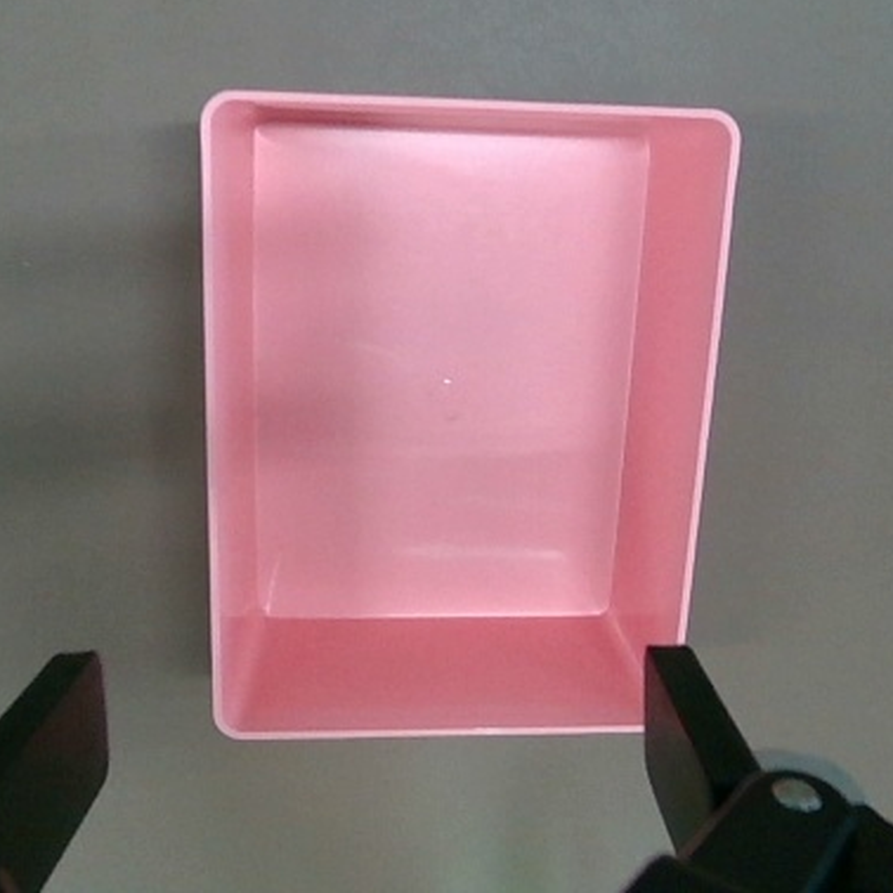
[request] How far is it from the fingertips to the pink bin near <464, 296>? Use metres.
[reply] 0.366 m.
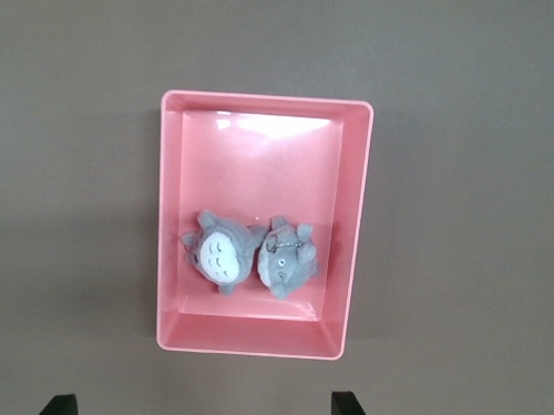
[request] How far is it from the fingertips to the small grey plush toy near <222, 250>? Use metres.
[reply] 0.394 m.
